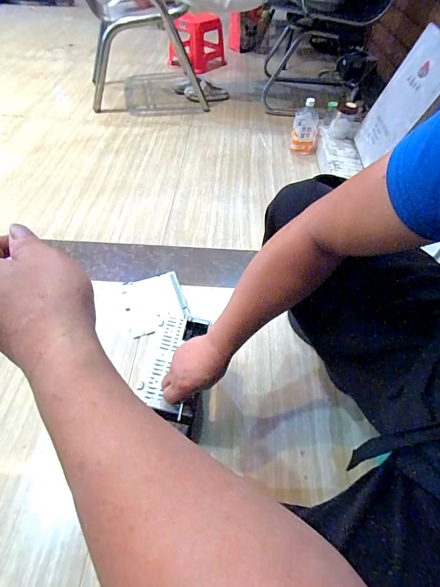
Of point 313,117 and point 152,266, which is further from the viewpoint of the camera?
point 313,117

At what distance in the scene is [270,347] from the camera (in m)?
0.821

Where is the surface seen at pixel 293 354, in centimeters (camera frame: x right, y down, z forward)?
(18.2, 14.4, 81.3)

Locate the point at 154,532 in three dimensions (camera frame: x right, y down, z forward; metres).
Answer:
(-0.027, 0.097, 0.146)

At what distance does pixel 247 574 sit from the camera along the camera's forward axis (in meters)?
0.139

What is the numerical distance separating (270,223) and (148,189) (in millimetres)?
845

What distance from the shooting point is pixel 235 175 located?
4.167ft

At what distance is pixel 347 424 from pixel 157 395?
429 millimetres

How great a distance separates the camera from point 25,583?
611 millimetres

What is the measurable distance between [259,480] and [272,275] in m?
0.461

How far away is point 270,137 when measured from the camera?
4.952ft

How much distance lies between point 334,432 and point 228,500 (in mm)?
637

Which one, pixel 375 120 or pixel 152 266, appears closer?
pixel 152 266

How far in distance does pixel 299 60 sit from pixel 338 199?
2411mm

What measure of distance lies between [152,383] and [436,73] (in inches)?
45.83

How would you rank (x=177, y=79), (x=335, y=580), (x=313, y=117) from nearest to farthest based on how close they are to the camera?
(x=335, y=580) → (x=313, y=117) → (x=177, y=79)

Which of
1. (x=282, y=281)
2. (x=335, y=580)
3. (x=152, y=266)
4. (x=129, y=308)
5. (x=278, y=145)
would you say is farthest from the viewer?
(x=278, y=145)

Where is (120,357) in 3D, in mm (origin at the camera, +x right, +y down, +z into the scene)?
(-243, 151, 822)

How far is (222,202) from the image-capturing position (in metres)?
1.174

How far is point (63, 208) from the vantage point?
3.675 feet

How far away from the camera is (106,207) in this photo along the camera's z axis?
1.145 meters

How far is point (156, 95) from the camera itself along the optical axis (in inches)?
68.20

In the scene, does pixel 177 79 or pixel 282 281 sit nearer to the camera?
pixel 282 281
